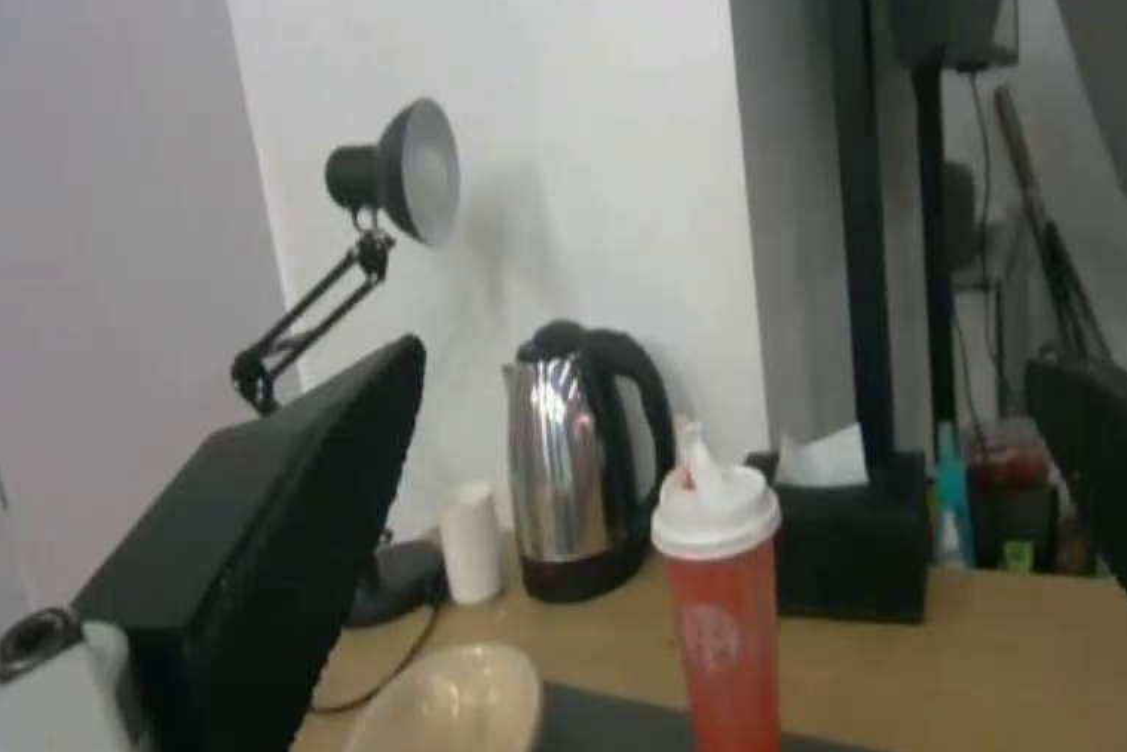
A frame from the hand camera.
**Question:** How far are the white bowl at pixel (441, 746) and the cup at pixel (466, 523) from each other?
**Answer:** 10.8 inches.

**Question:** Jaw opening for the cup at pixel (466, 523)?
**Answer:** 2.7 inches.

